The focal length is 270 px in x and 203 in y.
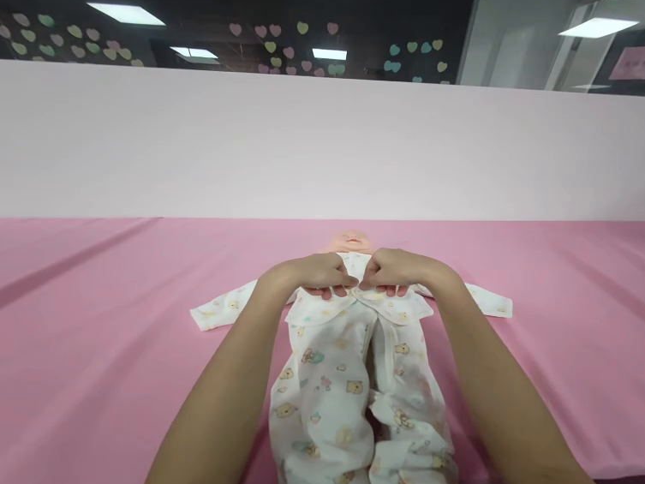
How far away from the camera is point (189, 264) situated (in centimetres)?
63.7

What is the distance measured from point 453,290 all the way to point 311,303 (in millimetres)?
194

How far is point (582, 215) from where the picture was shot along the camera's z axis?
72.5cm

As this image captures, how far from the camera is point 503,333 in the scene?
0.361m

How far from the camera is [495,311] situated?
398 millimetres

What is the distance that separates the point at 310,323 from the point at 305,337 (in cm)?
2.2

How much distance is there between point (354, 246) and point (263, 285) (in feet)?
0.840

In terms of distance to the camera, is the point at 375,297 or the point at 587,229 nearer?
the point at 375,297

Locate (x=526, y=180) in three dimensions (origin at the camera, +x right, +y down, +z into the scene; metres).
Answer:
(0.580, -0.230, 0.691)

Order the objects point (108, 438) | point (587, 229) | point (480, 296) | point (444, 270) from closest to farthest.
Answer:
point (444, 270) → point (108, 438) → point (480, 296) → point (587, 229)

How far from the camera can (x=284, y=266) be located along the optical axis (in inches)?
11.04

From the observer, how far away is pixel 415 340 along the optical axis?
30.9 cm

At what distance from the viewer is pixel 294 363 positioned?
330 mm

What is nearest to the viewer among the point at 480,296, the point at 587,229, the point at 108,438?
the point at 108,438

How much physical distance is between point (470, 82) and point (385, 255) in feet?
7.252

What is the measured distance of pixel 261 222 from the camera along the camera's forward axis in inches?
33.17

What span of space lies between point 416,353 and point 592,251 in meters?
0.770

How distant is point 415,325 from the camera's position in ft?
1.097

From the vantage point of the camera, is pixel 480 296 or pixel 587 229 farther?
pixel 587 229

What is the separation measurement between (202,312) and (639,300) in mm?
806

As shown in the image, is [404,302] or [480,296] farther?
[480,296]

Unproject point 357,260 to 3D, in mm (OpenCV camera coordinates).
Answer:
(56, 39, 412)

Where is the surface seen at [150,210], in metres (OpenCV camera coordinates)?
(-0.500, -0.118, 0.886)
